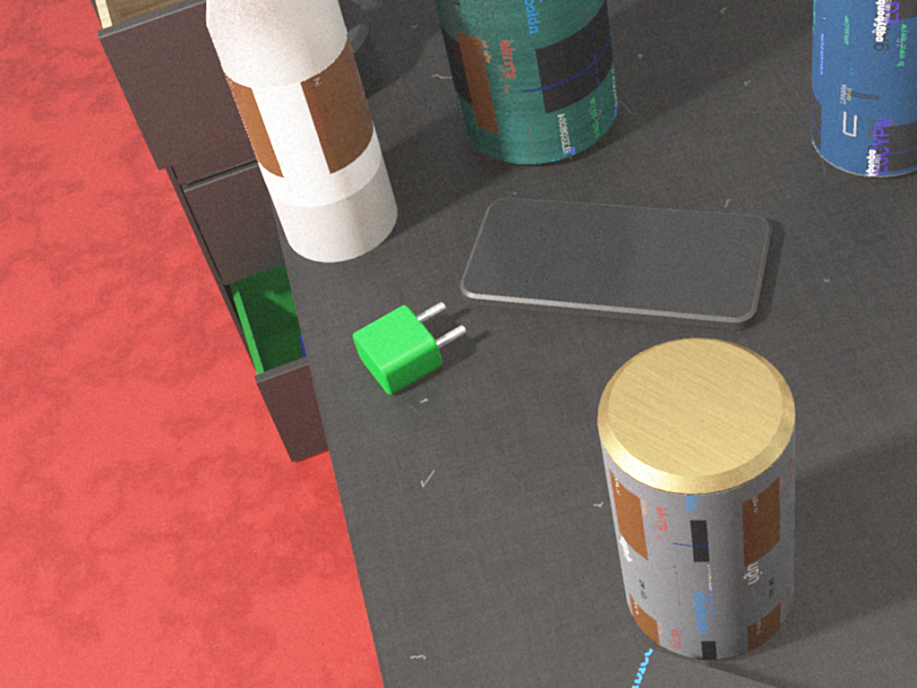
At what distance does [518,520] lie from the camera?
60.6cm

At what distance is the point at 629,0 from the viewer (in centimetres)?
82.5

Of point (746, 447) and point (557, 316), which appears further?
point (557, 316)

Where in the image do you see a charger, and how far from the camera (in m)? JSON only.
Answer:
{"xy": [402, 347], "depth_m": 0.653}

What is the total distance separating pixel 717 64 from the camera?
0.774 m

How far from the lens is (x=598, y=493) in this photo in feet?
1.995

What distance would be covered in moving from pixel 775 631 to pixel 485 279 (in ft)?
0.752

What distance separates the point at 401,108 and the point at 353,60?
0.132 metres

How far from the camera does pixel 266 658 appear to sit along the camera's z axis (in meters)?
1.509

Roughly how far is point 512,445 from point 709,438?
0.575ft

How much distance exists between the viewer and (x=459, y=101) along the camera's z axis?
742 mm

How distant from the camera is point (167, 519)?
1.652 m

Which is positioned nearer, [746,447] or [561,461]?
[746,447]

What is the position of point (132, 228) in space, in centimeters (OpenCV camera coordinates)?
(-45.8, -16.2, 199.2)

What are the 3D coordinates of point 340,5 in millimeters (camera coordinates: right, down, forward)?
(-67, -193, 811)

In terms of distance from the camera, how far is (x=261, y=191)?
5.130ft

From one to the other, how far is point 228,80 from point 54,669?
3.487 feet

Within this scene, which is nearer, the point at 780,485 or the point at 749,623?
the point at 780,485
